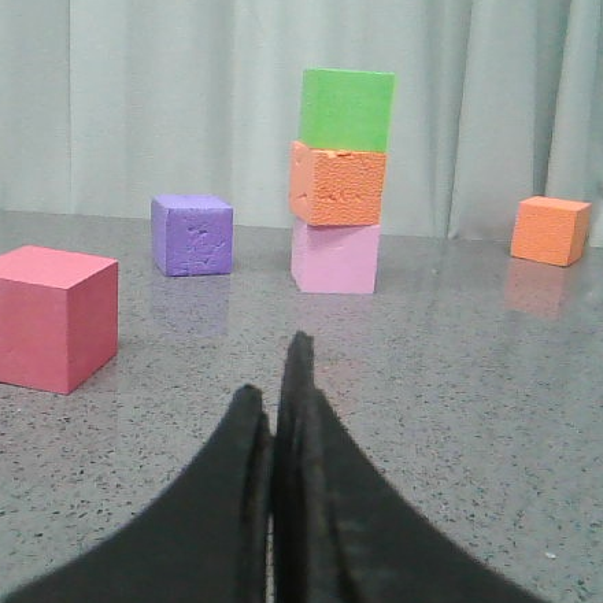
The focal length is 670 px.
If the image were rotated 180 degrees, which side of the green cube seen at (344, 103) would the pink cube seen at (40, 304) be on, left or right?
Right.
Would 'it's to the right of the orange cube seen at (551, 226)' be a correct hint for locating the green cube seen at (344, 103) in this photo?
No.
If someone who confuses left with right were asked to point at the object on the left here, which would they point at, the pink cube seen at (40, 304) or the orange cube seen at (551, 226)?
The orange cube.
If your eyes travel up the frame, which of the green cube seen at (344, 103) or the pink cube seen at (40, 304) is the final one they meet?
The green cube.
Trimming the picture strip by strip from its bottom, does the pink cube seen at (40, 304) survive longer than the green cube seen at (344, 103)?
No.
